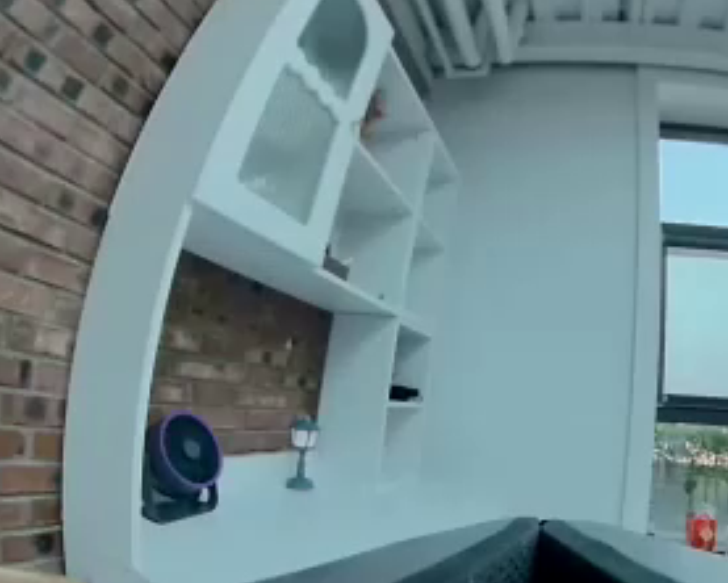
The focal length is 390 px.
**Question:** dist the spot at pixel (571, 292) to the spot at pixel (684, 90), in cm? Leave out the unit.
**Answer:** 125.2

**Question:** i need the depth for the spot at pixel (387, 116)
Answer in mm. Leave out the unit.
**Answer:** 1280

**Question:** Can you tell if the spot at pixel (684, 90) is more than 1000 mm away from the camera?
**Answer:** yes

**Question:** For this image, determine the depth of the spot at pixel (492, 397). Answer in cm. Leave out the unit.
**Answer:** 137.0

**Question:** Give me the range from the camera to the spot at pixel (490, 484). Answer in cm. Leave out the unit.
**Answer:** 128.1

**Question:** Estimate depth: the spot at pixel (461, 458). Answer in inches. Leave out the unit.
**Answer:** 53.5

